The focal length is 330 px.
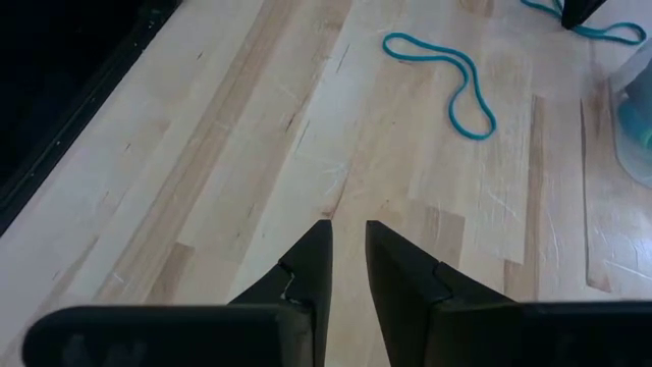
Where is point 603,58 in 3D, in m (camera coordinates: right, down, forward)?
(0.270, -0.120, 0.315)

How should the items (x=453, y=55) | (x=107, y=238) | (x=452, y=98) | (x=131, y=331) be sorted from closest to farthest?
(x=131, y=331), (x=107, y=238), (x=452, y=98), (x=453, y=55)

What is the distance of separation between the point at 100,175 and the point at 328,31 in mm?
214

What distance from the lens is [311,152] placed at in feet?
0.792

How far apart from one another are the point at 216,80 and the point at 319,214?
0.444 ft

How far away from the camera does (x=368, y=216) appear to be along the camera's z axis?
22.5 centimetres

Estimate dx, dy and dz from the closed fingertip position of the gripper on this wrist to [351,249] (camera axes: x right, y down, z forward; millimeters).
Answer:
(8, 24, 106)

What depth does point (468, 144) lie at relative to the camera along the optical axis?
10.17 inches

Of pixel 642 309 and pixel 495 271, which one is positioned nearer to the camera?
pixel 642 309

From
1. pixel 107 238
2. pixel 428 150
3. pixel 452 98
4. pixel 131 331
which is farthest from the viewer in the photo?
pixel 452 98

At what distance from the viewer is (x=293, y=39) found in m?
0.285

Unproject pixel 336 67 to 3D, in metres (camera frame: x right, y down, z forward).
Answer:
(0.011, -0.096, 0.277)

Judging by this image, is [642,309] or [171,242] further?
[171,242]

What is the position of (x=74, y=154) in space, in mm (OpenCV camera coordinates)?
(-168, -19, 222)

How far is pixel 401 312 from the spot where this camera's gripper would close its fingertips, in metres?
0.036

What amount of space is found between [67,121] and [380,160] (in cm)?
22.4

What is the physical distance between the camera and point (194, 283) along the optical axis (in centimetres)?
19.7

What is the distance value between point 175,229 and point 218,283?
1.76 inches

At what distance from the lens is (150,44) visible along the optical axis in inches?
10.53

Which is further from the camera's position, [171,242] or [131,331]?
[171,242]

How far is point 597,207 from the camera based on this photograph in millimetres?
247

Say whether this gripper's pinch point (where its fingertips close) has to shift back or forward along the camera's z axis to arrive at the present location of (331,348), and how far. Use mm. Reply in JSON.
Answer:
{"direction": "forward", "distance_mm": 81}

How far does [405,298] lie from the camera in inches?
2.87

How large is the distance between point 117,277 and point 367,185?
0.167 metres

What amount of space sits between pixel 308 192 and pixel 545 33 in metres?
0.291

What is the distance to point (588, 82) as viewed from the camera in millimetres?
300

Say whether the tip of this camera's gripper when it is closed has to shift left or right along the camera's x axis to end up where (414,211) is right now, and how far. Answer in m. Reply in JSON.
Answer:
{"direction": "right", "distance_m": 0.053}
